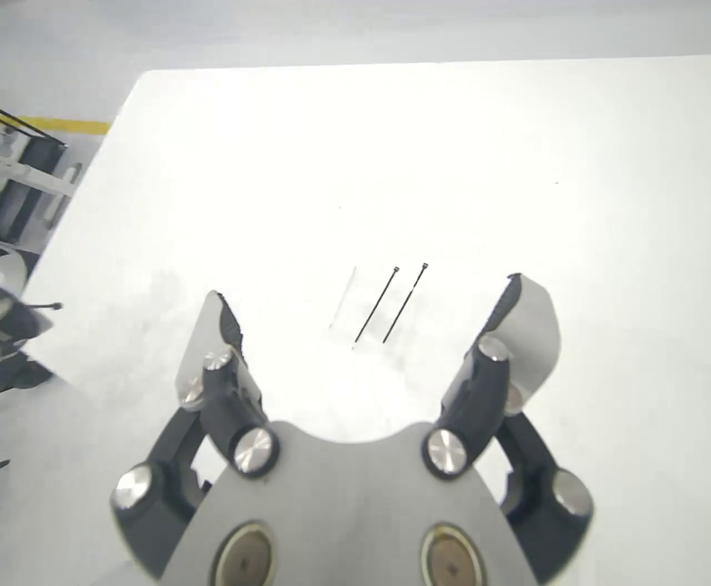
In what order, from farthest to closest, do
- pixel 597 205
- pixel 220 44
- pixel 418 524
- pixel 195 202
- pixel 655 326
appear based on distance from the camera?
pixel 220 44 > pixel 195 202 > pixel 597 205 > pixel 655 326 > pixel 418 524

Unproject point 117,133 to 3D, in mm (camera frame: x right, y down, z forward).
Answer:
(-483, -292, 490)

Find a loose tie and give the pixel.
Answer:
(378, 304)

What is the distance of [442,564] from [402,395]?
22.6cm

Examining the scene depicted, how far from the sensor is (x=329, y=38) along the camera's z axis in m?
1.268

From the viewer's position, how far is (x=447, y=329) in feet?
0.855

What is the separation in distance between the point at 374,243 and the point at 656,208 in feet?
0.873

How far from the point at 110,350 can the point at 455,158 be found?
21.79 inches

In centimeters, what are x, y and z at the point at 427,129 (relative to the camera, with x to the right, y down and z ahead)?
(8.5, -18.8, 31.2)

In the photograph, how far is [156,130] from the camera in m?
0.461

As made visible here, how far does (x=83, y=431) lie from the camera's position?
1.142ft

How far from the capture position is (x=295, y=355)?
296mm

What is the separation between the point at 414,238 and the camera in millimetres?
290

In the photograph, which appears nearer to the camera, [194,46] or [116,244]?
[116,244]

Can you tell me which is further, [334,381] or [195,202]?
[195,202]

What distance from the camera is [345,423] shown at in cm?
26.4

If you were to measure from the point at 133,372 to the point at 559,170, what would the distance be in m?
0.592

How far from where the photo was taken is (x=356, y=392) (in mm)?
269
